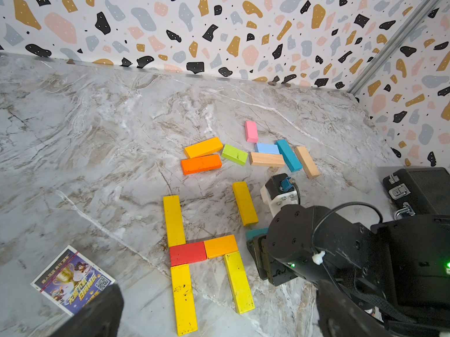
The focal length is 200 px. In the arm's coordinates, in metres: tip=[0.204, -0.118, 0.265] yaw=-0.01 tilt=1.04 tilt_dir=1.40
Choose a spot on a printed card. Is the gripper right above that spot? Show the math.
Printed card: at (74, 281)
Spot straight below the gripper: (176, 304)
Error right in the image ~ -0.145 m
Error up in the image ~ 0.026 m
Image right, in the arm's axes = (cos(yaw), sin(yaw)) = (cos(-0.01), sin(-0.01)) = (1.000, -0.010)
Image up, in the arm's axes = (-sin(yaw), cos(yaw)) = (0.010, 1.000)
Move = error right * image right + error up * image up = -0.145 * (1.000, -0.010) + 0.026 * (0.010, 1.000) = (-0.145, 0.027) m
New position = tip + move = (0.204, -0.118) + (-0.145, 0.027) = (0.059, -0.091) m
Length of the move = sqrt((-0.145)**2 + 0.027**2) = 0.147 m
Lined up (within 0.02 m)? 0.147 >= 0.02, so no
